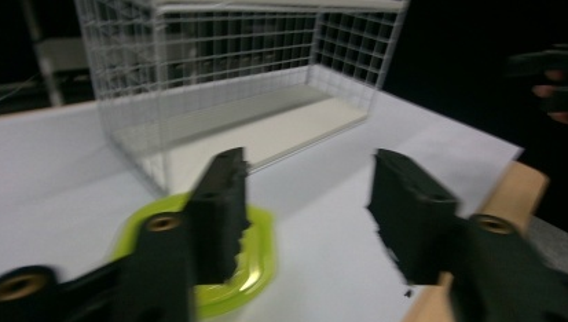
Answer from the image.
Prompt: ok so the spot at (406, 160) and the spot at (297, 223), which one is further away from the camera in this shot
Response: The spot at (297, 223)

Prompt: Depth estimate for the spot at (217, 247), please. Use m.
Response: Around 0.076 m

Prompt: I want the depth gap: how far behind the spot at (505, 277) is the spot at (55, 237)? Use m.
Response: Around 0.203 m

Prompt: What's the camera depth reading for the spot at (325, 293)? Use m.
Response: Around 0.253 m

